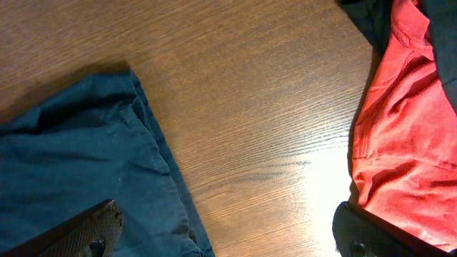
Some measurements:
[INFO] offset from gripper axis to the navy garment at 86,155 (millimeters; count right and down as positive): (-158, 66)
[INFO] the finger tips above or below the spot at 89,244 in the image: above
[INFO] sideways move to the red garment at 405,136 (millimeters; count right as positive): 189
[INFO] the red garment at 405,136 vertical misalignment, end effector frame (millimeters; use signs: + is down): 39
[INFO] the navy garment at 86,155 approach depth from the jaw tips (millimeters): 150
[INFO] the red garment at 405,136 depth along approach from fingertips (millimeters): 148
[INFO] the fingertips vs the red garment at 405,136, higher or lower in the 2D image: lower
